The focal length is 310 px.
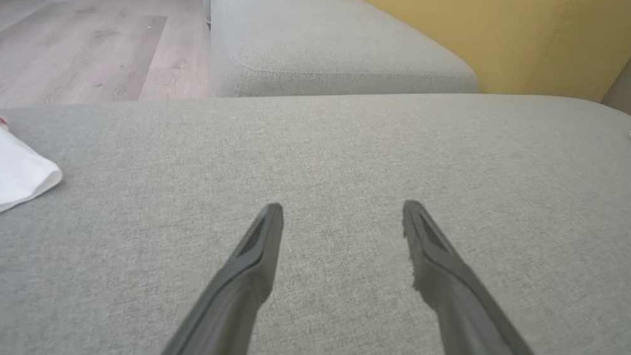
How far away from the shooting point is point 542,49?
0.60 m

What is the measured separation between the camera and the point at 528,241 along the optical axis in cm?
19.8

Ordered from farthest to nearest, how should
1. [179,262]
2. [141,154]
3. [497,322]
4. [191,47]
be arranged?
[191,47] > [141,154] > [179,262] > [497,322]

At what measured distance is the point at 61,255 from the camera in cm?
16.8

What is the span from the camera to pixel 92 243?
17.5 cm

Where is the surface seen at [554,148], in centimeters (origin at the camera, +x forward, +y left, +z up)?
(30.9, -25.7, 3.2)

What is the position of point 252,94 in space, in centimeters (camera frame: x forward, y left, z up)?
(55.2, 10.8, 14.4)

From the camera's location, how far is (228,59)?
60.2 centimetres

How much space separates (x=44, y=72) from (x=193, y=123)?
138.3 centimetres

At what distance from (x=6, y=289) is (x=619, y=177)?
1.562 feet

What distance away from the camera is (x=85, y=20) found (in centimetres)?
183.8

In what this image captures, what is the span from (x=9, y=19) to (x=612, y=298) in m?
2.64

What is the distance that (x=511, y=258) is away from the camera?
186 millimetres

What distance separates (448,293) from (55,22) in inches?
94.78

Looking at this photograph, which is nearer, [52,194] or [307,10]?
[52,194]

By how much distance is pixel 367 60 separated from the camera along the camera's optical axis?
603 mm

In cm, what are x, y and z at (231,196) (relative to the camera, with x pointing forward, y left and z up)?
(21.0, 5.5, -1.3)

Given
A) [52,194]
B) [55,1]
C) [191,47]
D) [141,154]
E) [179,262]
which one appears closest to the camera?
[179,262]

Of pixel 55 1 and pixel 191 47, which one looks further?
pixel 55 1

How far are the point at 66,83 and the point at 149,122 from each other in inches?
47.73

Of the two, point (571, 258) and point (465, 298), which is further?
point (571, 258)

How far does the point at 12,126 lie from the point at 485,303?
363 mm

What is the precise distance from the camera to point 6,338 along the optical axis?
0.14m
